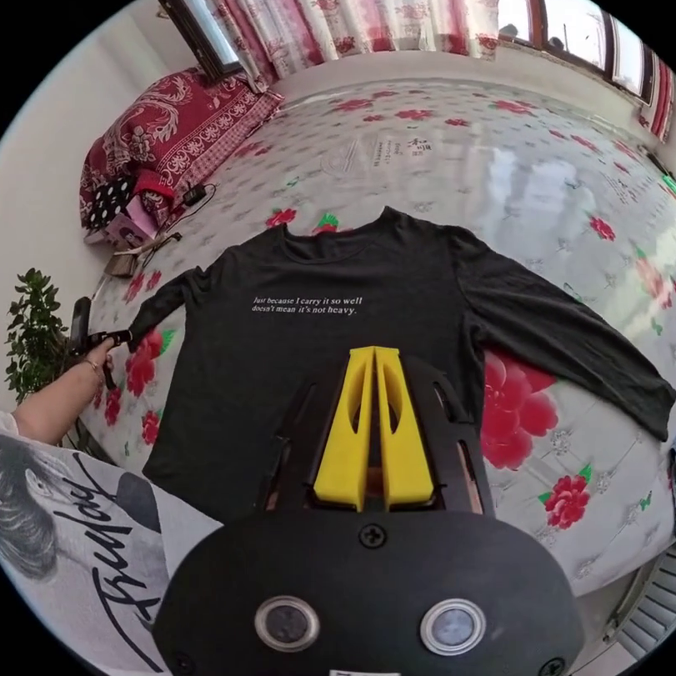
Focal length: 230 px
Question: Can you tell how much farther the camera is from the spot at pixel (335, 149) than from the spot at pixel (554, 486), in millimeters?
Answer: about 480 millimeters

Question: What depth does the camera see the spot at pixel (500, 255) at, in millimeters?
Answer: about 349 millimeters

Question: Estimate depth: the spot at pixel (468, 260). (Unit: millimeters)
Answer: about 362 millimeters

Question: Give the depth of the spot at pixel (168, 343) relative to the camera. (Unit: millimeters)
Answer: about 521 millimeters

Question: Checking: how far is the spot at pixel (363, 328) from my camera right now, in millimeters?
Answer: about 368 millimeters

